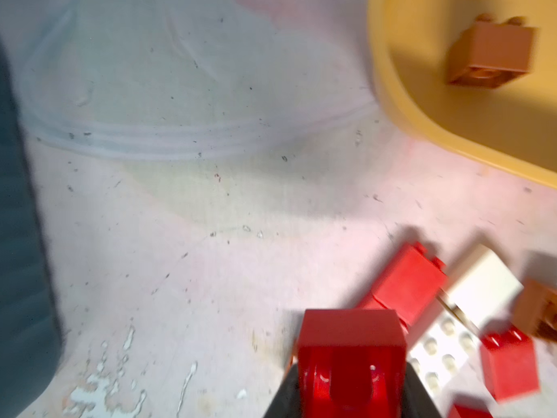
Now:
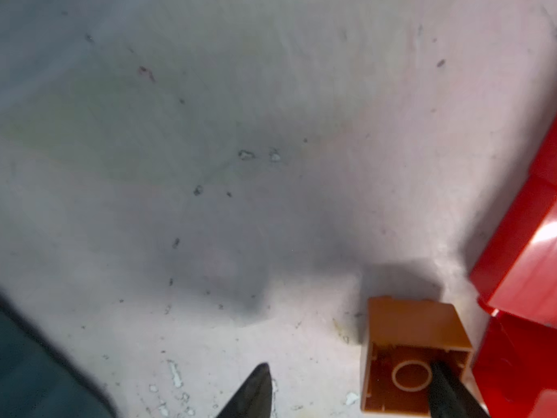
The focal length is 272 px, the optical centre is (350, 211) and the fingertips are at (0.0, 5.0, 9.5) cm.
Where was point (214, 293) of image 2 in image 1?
[189, 291]
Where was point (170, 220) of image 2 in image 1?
[189, 242]
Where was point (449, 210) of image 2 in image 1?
[332, 291]
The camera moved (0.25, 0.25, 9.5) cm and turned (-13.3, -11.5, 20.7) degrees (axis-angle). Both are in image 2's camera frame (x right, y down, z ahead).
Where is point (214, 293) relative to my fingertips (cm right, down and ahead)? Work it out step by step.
Match in image 1: (189, 291)
Lens distortion: small
With the camera's turn undone = (189, 291) rotated by (13.3, 11.5, -20.7) degrees = (283, 259)
Disparity in x = 283 - 214 = 69 px
Pixels from centre = 283 - 350 = -67 px
Depth = (focal length * move right - pixels from centre * move ahead) / disparity = (272 * 0.25 - (-67) * 9.5) / 69 = (68 - (-636.5)) / 69 = 704.5 / 69 = 10.2 cm
Right of the camera: about -5.1 cm
Down from the camera: about 2.9 cm
Offset = (right, down, depth) - fingertips = (-5.1, 2.9, 10.2) - (0.0, 5.0, 9.5) = (-5.1, -2.1, 0.7) cm
Between the fingers? no
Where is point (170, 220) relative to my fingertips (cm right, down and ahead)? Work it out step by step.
Match in image 1: (189, 242)
Lens distortion: small
With the camera's turn undone = (189, 242) rotated by (13.3, 11.5, -20.7) degrees = (265, 220)
Disparity in x = 265 - 170 = 95 px
Pixels from centre = 265 - 350 = -85 px
Depth = (focal length * move right - pixels from centre * move ahead) / disparity = (272 * 0.25 - (-85) * 9.5) / 95 = (68 - (-807.5)) / 95 = 875.5 / 95 = 9.2 cm
Right of the camera = (x - centre x) * depth / focal length = (170 - 350) * 9.2 / 272 = -6.1 cm
Down from the camera = (y - centre y) * depth / focal length = (220 - 211) * 9.2 / 272 = 0.3 cm
Offset = (right, down, depth) - fingertips = (-6.1, 0.3, 9.2) - (0.0, 5.0, 9.5) = (-6.1, -4.7, -0.3) cm
Between the fingers? no
